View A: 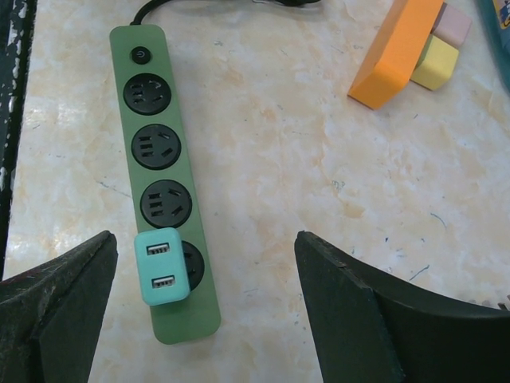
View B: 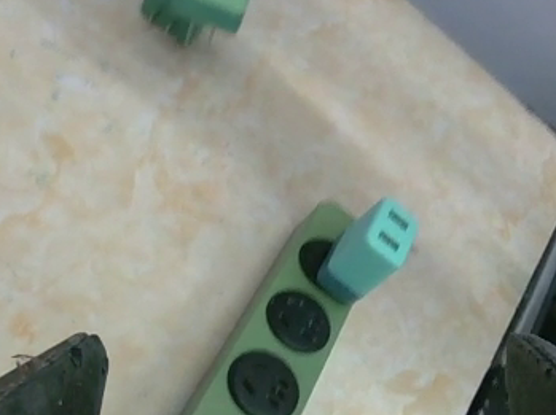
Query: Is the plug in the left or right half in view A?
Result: left
